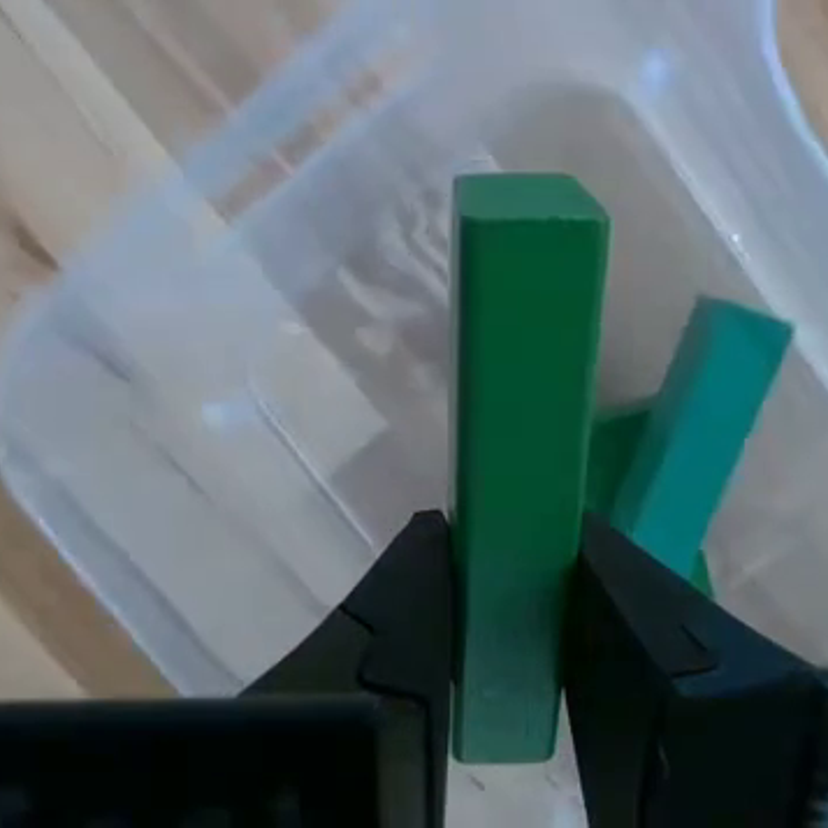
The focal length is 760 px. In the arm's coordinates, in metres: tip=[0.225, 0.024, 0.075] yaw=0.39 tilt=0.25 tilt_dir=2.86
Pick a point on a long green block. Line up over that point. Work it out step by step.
Long green block: pixel (529, 434)
Going straight down, the gripper lands at: (497, 541)
Offset right in the image ≈ 0.005 m
Offset up in the image ≈ 0.023 m
Image right, in the arm's axes = (cos(yaw), sin(yaw)) = (cos(0.39), sin(0.39)) = (0.925, 0.380)
Image up, in the arm's axes = (-sin(yaw), cos(yaw)) = (-0.380, 0.925)
Move = offset right × image right + offset up × image up = 0.005 × (0.925, 0.380) + 0.023 × (-0.380, 0.925) = (-0.004, 0.023) m
Target = tip + move = (0.225, 0.024) + (-0.004, 0.023) = (0.221, 0.047) m
Distance to move = √((-0.004)² + 0.023²) = 0.023 m
Lined up before the move (within 0.02 m)? 0.023 ≥ 0.02, so no
